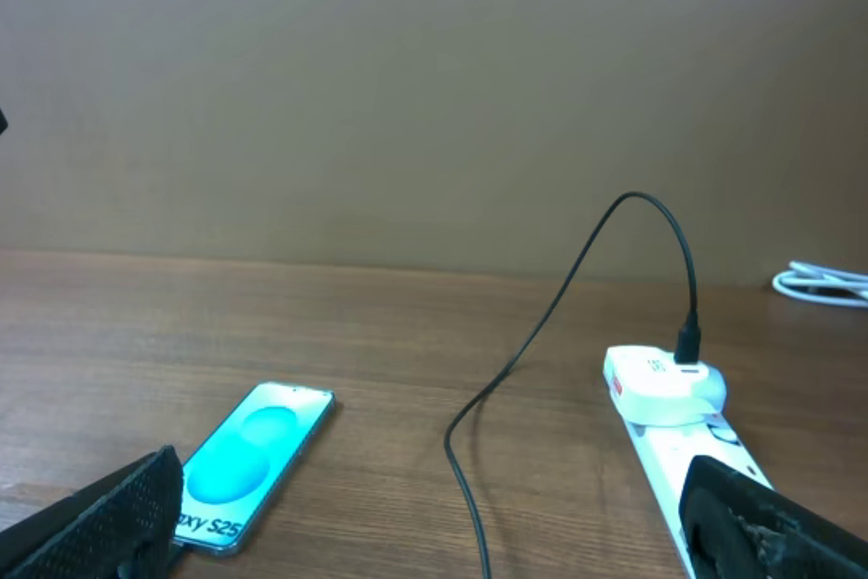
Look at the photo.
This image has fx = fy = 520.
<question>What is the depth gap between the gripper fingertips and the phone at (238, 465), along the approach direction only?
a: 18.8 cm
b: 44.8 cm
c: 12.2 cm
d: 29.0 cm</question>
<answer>a</answer>
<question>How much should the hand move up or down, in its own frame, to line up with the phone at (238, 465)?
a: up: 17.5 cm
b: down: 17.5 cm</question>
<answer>b</answer>
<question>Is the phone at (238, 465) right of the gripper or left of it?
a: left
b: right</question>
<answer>a</answer>
